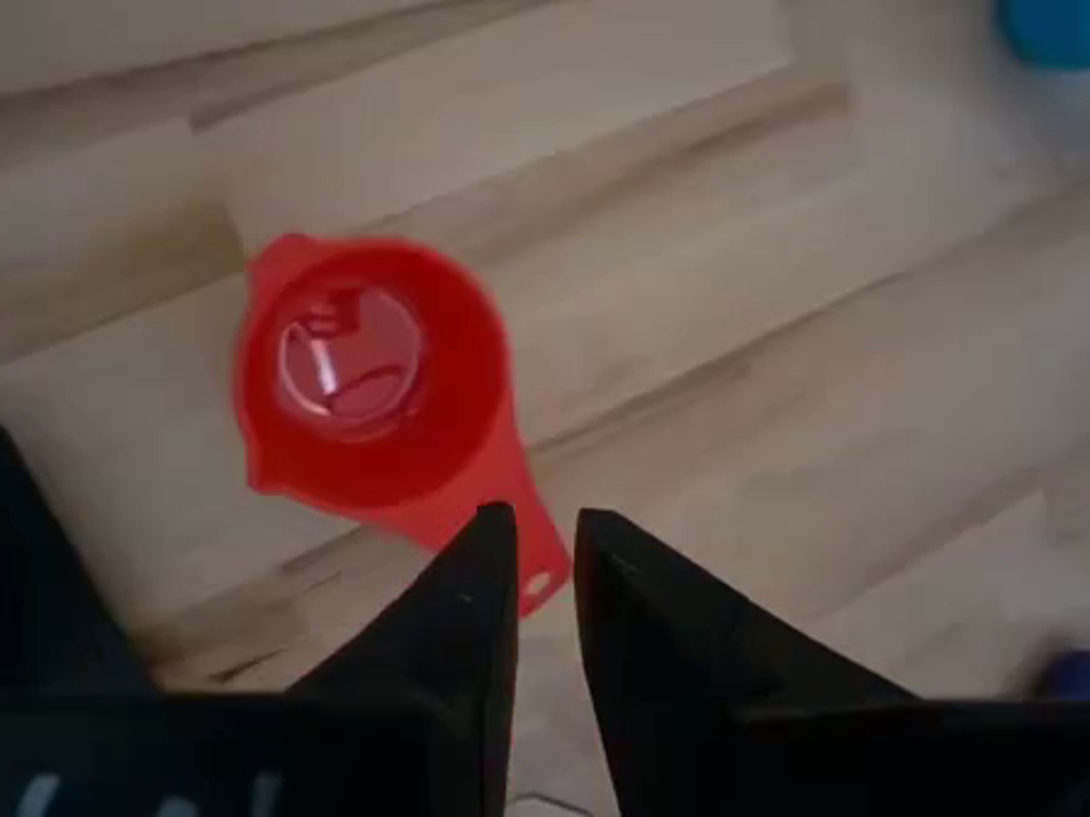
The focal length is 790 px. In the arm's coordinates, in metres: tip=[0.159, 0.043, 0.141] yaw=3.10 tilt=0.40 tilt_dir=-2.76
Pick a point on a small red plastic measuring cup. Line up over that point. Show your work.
Small red plastic measuring cup: pixel (373, 387)
Going straight down, the gripper lands at: (348, 386)
Gap right in the image ≈ 0.008 m
Gap up in the image ≈ -0.001 m
Image right, in the arm's axes = (cos(yaw), sin(yaw)) = (cos(3.10), sin(3.10)) = (-0.999, 0.042)
Image up, in the arm's axes = (-sin(yaw), cos(yaw)) = (-0.042, -0.999)
Move = gap right · image right + gap up · image up = 0.008 · (-0.999, 0.042) + (-0.001) · (-0.042, -0.999) = (-0.008, 0.001) m
New position = tip + move = (0.159, 0.043) + (-0.008, 0.001) = (0.151, 0.044) m
Length of the move = √((-0.008)² + 0.001²) = 0.008 m
Lined up before the move (within 0.02 m)? 0.008 < 0.02, so yes
